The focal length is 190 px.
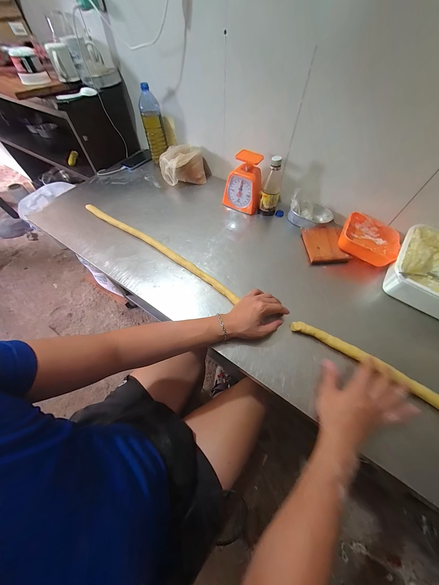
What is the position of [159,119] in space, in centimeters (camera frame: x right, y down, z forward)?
(-23.5, -67.5, 76.0)

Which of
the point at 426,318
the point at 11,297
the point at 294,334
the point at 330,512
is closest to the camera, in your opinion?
the point at 330,512

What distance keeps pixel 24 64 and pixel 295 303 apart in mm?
1205

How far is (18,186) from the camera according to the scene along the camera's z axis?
1189 millimetres

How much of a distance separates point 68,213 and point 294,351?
0.87 metres

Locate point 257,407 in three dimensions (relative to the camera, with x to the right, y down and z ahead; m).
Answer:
(0.111, 0.340, 0.573)

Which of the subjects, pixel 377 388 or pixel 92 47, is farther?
pixel 92 47

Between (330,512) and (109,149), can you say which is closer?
(330,512)

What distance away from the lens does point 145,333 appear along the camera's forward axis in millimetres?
410

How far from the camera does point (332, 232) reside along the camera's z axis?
2.074 feet

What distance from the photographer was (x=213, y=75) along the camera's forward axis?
67.3 centimetres

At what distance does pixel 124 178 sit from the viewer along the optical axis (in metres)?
0.80

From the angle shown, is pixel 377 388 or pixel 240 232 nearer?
pixel 377 388

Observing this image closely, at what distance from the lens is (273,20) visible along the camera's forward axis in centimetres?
53.9

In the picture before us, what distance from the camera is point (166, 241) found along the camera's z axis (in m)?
0.64

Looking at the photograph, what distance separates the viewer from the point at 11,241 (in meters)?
1.62

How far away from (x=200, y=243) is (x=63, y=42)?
759mm

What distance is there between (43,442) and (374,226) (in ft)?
2.88

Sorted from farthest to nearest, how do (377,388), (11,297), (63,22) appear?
(11,297), (63,22), (377,388)

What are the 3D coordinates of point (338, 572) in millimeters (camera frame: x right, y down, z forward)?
(460, 1085, 752)

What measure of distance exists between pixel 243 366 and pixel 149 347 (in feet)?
0.69

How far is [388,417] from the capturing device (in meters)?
0.35

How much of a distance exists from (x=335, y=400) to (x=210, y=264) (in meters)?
0.44
